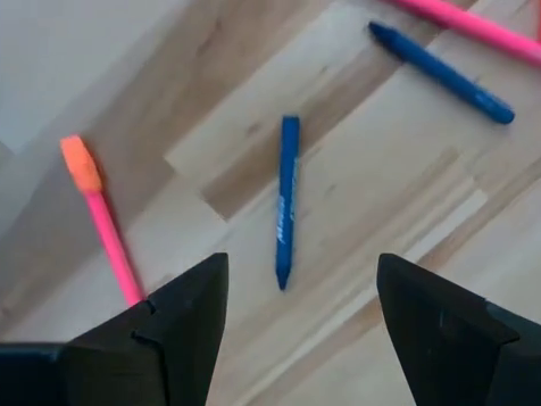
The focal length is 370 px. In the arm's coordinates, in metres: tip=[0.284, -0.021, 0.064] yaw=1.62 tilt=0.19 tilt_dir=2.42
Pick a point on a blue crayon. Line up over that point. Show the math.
Blue crayon: pixel (283, 199)
Spot straight below the gripper: (277, 215)
Offset right in the image ≈ 0.002 m
Offset up in the image ≈ 0.008 m
Image right, in the arm's axes = (cos(yaw), sin(yaw)) = (cos(1.62), sin(1.62)) = (-0.049, 0.999)
Image up, in the arm's axes = (-sin(yaw), cos(yaw)) = (-0.999, -0.049)
Move = offset right * image right + offset up * image up = 0.002 * (-0.049, 0.999) + 0.008 * (-0.999, -0.049) = (-0.008, 0.002) m
Target = tip + move = (0.284, -0.021) + (-0.008, 0.002) = (0.276, -0.019) m
Distance to move = sqrt((-0.008)^2 + 0.002^2) = 0.008 m
Already lined up (within 0.02 m)? 0.008 < 0.02, so yes
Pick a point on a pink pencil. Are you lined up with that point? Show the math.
Pink pencil: pixel (106, 225)
Spot straight below the gripper: (277, 215)
Offset right in the image ≈ -0.080 m
Offset up in the image ≈ -0.002 m
Image right, in the arm's axes = (cos(yaw), sin(yaw)) = (cos(1.62), sin(1.62)) = (-0.049, 0.999)
Image up, in the arm's axes = (-sin(yaw), cos(yaw)) = (-0.999, -0.049)
Move = offset right * image right + offset up * image up = -0.080 * (-0.049, 0.999) + (-0.002) * (-0.999, -0.049) = (0.006, -0.080) m
Target = tip + move = (0.284, -0.021) + (0.006, -0.080) = (0.290, -0.101) m
Distance to move = sqrt(0.006^2 + (-0.080)^2) = 0.080 m
Lined up (within 0.02 m)? 0.080 >= 0.02, so no
